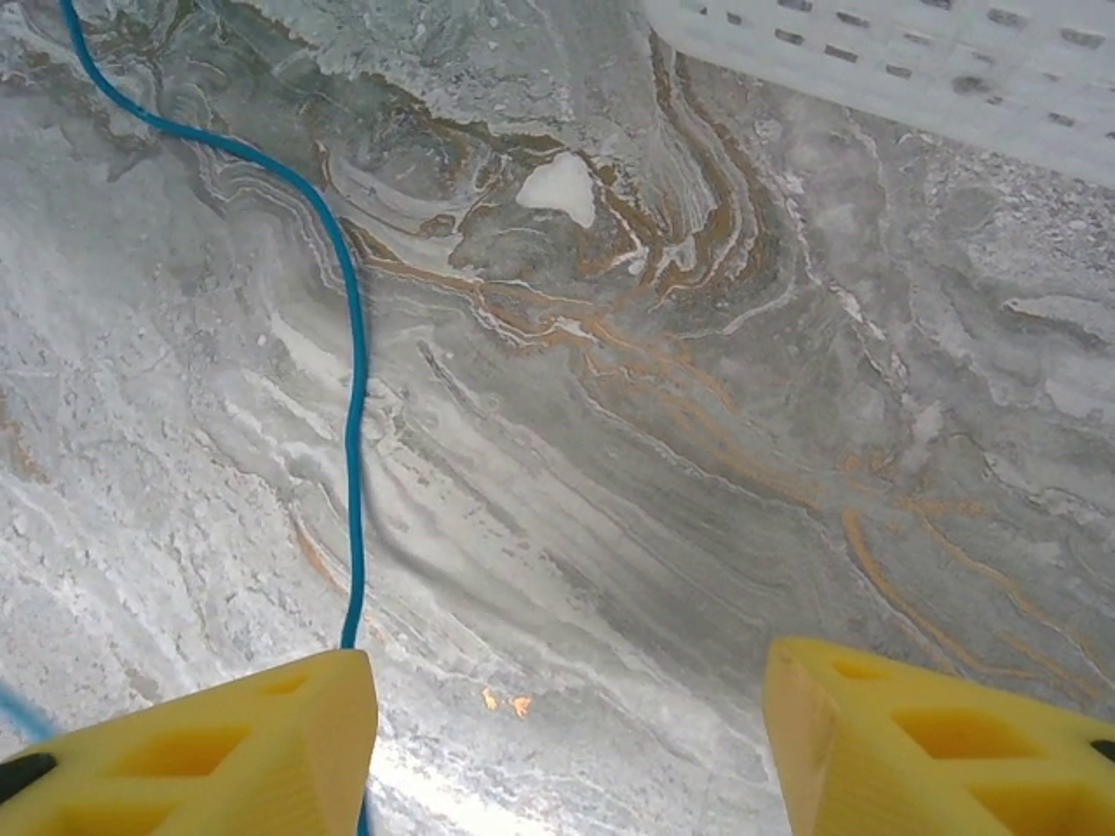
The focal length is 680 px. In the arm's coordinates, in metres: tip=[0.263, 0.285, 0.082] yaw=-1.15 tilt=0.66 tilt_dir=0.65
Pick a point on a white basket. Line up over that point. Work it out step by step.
White basket: pixel (1013, 77)
Going straight down, the gripper lands at: (616, 625)
Gap right in the picture ≈ 0.075 m
Gap up in the picture ≈ 0.095 m
Picture right, in the arm's axes = (cos(yaw), sin(yaw)) = (cos(-1.15), sin(-1.15)) = (0.408, -0.913)
Picture up, in the arm's axes = (-sin(yaw), cos(yaw)) = (0.913, 0.408)
Move = gap right · picture right + gap up · picture up = 0.075 · (0.408, -0.913) + 0.095 · (0.913, 0.408) = (0.117, -0.030) m
New position = tip + move = (0.263, 0.285) + (0.117, -0.030) = (0.380, 0.255) m
Distance to move = √(0.117² + (-0.030)²) = 0.121 m
Lined up before moving (within 0.02 m)? 0.121 ≥ 0.02, so no
